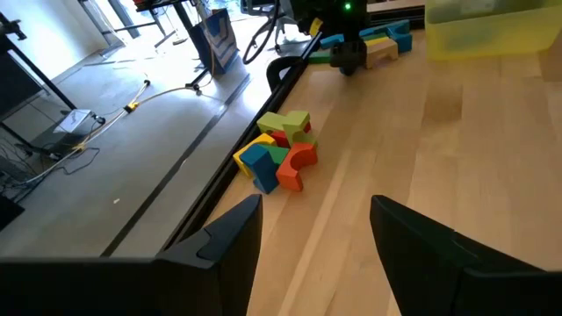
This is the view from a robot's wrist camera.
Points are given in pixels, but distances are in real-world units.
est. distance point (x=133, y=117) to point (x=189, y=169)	1.27 metres
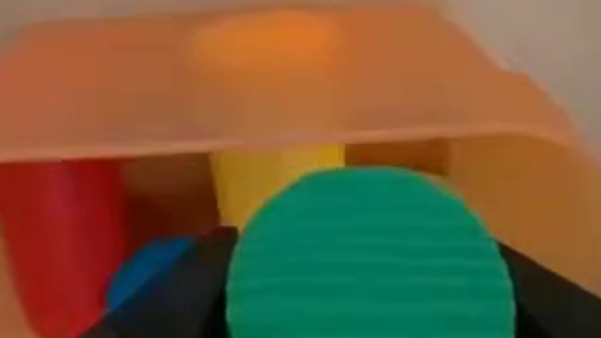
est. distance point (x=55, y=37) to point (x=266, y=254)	0.11 metres
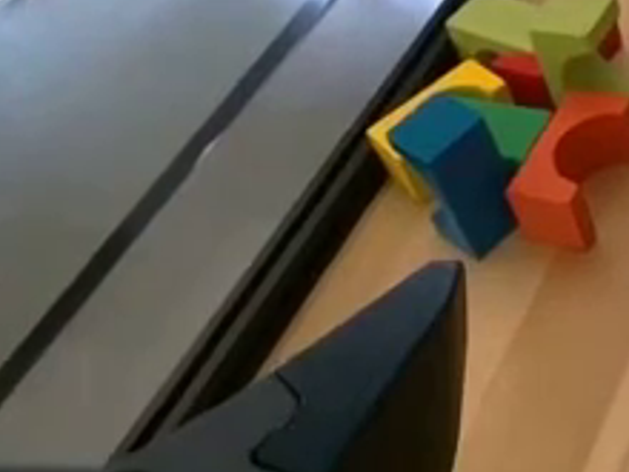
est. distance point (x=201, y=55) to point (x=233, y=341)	2.09 metres
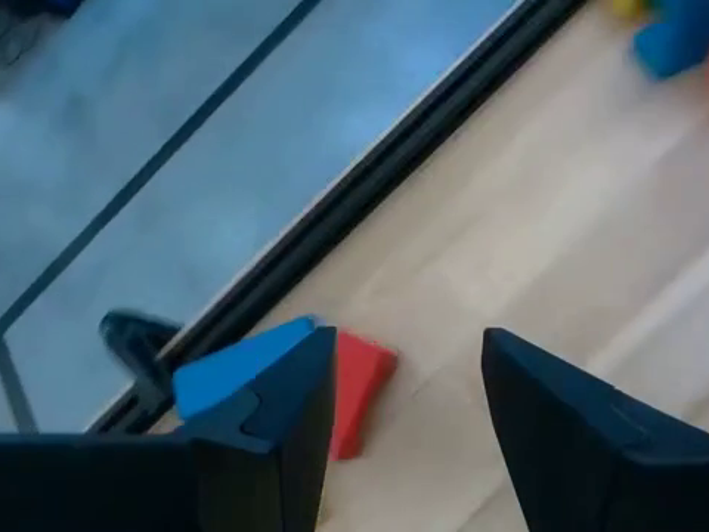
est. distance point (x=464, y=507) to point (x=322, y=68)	1.50 metres
